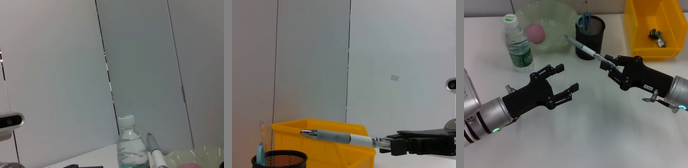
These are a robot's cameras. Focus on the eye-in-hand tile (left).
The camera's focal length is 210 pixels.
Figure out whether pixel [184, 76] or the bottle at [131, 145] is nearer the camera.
The bottle at [131, 145]
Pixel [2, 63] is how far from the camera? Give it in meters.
About 0.722 m
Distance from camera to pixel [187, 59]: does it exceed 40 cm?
Yes
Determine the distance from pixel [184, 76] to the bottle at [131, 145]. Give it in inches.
About 10.3 in
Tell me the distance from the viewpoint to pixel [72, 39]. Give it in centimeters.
About 84.0 cm
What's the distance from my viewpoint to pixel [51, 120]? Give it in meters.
About 0.780 m
